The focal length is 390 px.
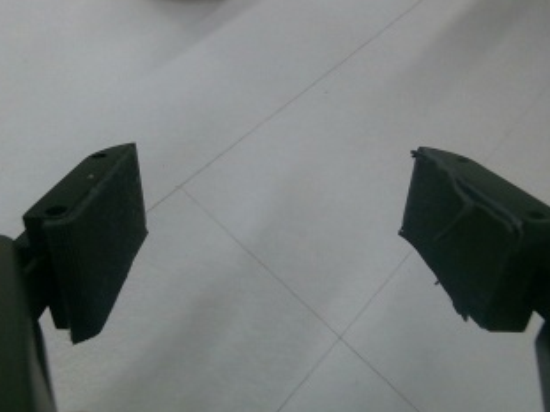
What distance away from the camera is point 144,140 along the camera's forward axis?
0.18 m

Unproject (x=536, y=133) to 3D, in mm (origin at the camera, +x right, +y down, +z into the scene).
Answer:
(133, -37, 204)

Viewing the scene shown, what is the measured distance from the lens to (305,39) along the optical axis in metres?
0.23

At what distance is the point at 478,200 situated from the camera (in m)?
0.09

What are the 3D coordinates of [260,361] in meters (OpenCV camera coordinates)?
(-0.005, 0.056, 0.139)

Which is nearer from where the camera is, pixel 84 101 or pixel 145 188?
pixel 145 188

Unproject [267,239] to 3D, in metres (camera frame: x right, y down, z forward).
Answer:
(-0.003, 0.014, 0.162)

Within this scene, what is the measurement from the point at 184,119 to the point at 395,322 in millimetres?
133

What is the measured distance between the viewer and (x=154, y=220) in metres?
0.16

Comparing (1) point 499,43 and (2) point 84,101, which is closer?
(2) point 84,101

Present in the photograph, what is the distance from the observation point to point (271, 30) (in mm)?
227

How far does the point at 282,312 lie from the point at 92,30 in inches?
7.54

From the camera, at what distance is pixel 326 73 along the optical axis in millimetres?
214

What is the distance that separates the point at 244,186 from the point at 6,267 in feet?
0.39

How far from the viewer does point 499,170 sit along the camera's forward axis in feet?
0.63

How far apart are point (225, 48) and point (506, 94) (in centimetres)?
15.6

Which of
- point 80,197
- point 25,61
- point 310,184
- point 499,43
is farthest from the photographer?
point 499,43

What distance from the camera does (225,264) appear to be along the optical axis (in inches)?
6.11

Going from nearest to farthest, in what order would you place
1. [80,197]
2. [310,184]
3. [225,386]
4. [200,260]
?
[80,197] < [225,386] < [200,260] < [310,184]

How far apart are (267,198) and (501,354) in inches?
4.26

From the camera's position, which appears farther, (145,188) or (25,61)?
(25,61)

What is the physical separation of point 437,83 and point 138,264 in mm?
181

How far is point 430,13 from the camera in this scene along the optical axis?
0.25 meters
